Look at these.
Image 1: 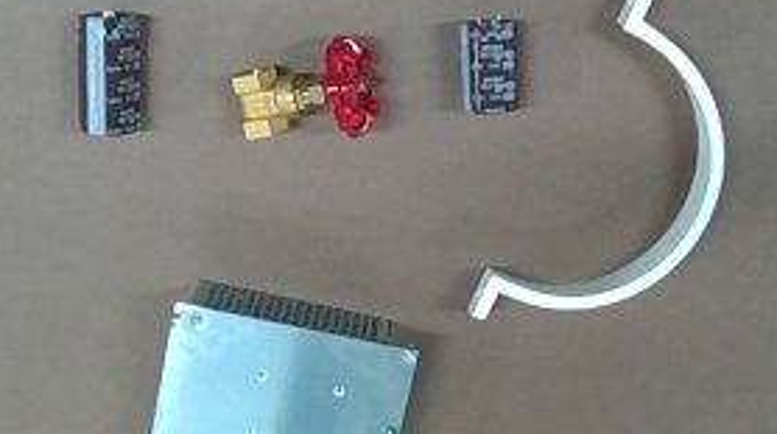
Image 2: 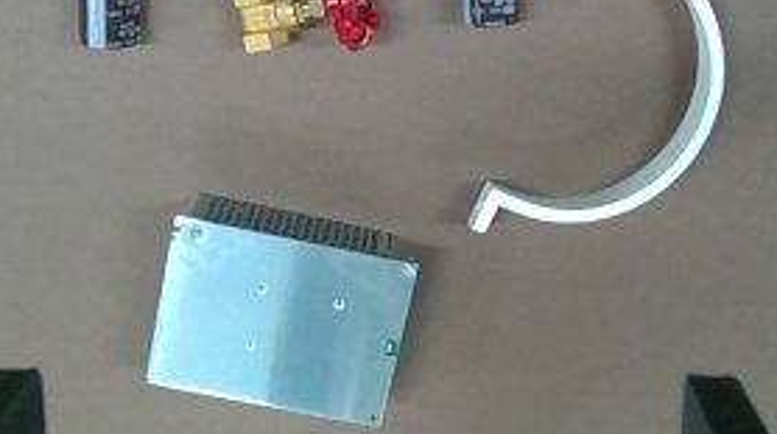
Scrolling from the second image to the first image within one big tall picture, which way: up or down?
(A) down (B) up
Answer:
B
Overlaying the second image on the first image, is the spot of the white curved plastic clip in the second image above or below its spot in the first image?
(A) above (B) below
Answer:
A
